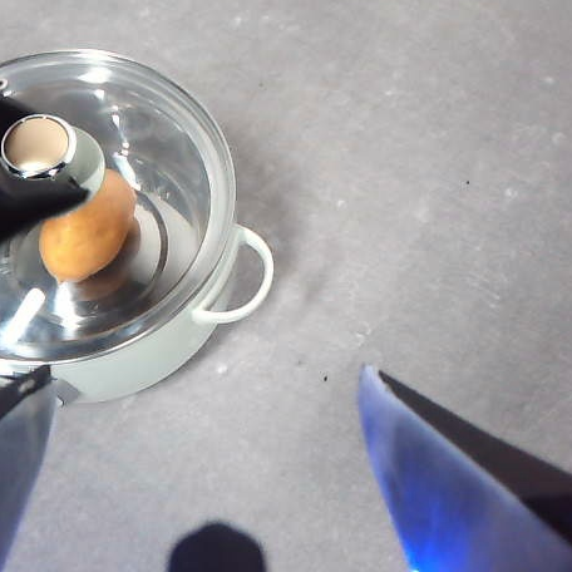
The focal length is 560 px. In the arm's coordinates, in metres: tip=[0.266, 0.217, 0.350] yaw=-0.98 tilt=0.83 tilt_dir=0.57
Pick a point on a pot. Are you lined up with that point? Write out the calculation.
Pot: pixel (174, 348)
Where the gripper would land, going straight down: (192, 495)
Gap right in the picture ≈ -0.016 m
Gap up in the picture ≈ 0.090 m
Picture right, in the arm's axes = (cos(yaw), sin(yaw)) = (cos(-0.98), sin(-0.98)) = (0.557, -0.830)
Picture up, in the arm's axes = (-sin(yaw), cos(yaw)) = (0.830, 0.557)
Move = gap right * picture right + gap up * picture up = -0.016 * (0.557, -0.830) + 0.090 * (0.830, 0.557) = (0.066, 0.063) m
New position = tip + move = (0.266, 0.217) + (0.066, 0.063) = (0.332, 0.280) m
Length of the move = sqrt(0.066^2 + 0.063^2) = 0.091 m
Lined up (within 0.02 m)? 0.091 >= 0.02, so no
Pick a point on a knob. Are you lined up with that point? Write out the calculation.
Knob: pixel (38, 146)
Where the gripper would land, going straight down: (192, 495)
Gap right in the picture ≈ -0.095 m
Gap up in the picture ≈ 0.174 m
Picture right, in the arm's axes = (cos(yaw), sin(yaw)) = (cos(-0.98), sin(-0.98)) = (0.557, -0.830)
Picture up, in the arm's axes = (-sin(yaw), cos(yaw)) = (0.830, 0.557)
Move = gap right * picture right + gap up * picture up = -0.095 * (0.557, -0.830) + 0.174 * (0.830, 0.557) = (0.092, 0.176) m
New position = tip + move = (0.266, 0.217) + (0.092, 0.176) = (0.358, 0.393) m
Length of the move = sqrt(0.092^2 + 0.176^2) = 0.199 m
Lined up (within 0.02 m)? 0.199 >= 0.02, so no
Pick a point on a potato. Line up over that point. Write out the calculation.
Potato: pixel (88, 232)
Where the gripper would land, going straight down: (192, 495)
Gap right in the picture ≈ -0.080 m
Gap up in the picture ≈ 0.167 m
Picture right, in the arm's axes = (cos(yaw), sin(yaw)) = (cos(-0.98), sin(-0.98)) = (0.557, -0.830)
Picture up, in the arm's axes = (-sin(yaw), cos(yaw)) = (0.830, 0.557)
Move = gap right * picture right + gap up * picture up = -0.080 * (0.557, -0.830) + 0.167 * (0.830, 0.557) = (0.094, 0.159) m
New position = tip + move = (0.266, 0.217) + (0.094, 0.159) = (0.360, 0.376) m
Length of the move = sqrt(0.094^2 + 0.159^2) = 0.185 m
Lined up already (within 0.02 m)? 0.185 >= 0.02, so no
